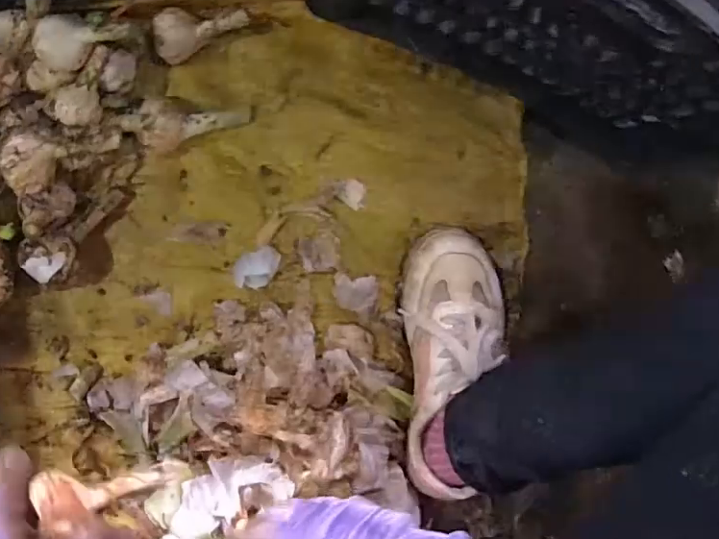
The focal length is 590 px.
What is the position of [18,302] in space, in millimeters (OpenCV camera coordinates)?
(-320, 21, 494)

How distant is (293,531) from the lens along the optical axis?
0.28 m

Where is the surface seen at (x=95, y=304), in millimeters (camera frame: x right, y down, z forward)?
(-239, 27, 500)

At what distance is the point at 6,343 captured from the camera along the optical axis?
1.623 feet

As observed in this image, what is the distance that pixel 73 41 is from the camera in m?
0.40

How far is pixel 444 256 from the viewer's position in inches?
20.93

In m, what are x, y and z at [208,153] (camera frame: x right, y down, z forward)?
(-0.131, -0.108, 0.519)

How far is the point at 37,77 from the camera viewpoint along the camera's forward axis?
1.390 ft

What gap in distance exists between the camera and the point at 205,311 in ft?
1.69

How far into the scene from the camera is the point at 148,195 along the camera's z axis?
1.678 feet

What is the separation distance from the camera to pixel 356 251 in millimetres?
541

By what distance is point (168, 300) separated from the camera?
20.14 inches
